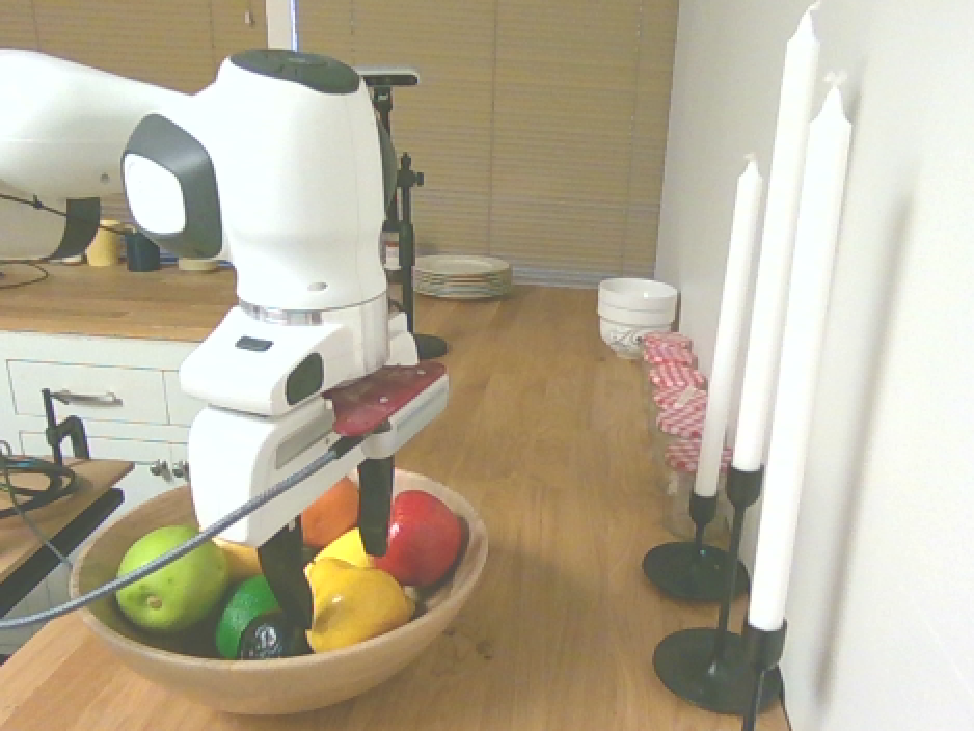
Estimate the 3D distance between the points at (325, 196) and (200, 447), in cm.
15.0
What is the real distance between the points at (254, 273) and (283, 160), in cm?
6.8
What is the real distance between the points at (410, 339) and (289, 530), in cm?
15.6
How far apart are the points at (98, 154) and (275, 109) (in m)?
0.285
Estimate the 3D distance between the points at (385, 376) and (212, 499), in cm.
15.1
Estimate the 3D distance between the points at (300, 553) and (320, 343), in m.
0.145
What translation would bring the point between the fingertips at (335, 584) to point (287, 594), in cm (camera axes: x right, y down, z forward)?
-1.7, -0.7, -5.6
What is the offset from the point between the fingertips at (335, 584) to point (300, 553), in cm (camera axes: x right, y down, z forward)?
-0.6, -3.6, -6.7
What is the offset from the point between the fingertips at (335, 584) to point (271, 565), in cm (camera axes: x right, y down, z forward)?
-2.4, -2.8, -6.6
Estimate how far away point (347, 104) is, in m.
0.427
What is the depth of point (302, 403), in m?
0.456
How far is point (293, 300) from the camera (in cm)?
44.8
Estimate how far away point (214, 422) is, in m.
0.437
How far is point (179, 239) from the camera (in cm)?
46.5
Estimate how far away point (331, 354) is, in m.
0.457
